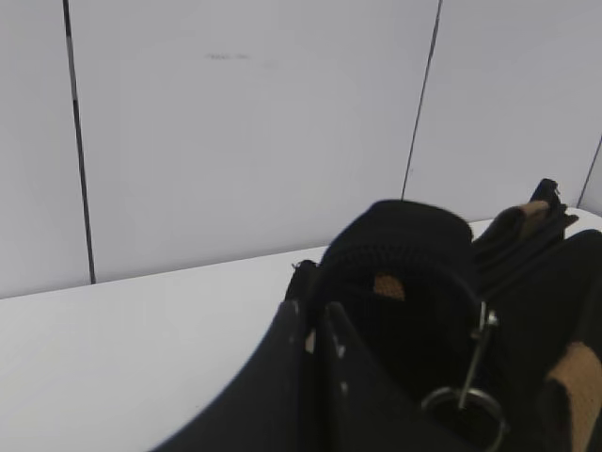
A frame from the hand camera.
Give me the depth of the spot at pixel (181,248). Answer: 53.0 cm
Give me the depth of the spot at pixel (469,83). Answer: 60.0 cm
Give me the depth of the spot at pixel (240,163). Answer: 51.7 cm
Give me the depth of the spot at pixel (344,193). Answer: 59.3 cm
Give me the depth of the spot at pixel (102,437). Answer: 31.9 cm
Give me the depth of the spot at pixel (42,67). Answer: 40.2 cm
